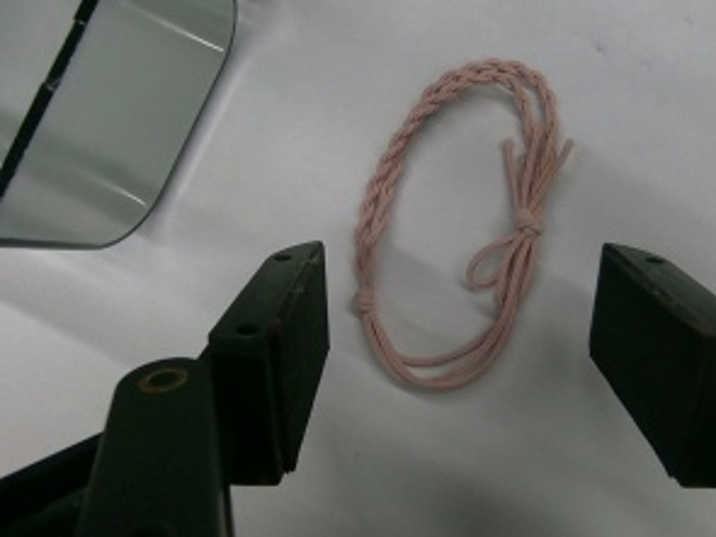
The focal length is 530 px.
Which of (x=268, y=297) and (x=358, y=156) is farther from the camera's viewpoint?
(x=358, y=156)

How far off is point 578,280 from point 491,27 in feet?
0.199

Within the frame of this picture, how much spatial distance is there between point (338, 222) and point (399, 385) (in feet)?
0.128

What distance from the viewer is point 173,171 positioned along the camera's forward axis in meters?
0.124

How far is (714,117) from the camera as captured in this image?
0.363 feet

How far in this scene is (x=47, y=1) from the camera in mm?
127

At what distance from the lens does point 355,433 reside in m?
0.120

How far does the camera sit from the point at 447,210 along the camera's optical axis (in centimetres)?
11.7

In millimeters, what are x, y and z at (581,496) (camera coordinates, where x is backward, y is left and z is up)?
(-114, -50, -51)

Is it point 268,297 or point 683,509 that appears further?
point 683,509

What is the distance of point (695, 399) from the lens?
0.064m

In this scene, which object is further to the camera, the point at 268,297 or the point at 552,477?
the point at 552,477

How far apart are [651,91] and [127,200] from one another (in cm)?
12.1

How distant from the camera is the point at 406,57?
4.65 inches

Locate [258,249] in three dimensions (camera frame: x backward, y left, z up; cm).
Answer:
(-12.2, 2.2, 0.4)

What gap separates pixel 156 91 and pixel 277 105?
0.027 m

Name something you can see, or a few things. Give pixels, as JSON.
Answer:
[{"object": "clear compartment box", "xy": [86, 105]}]

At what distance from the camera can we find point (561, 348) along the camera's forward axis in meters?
0.114
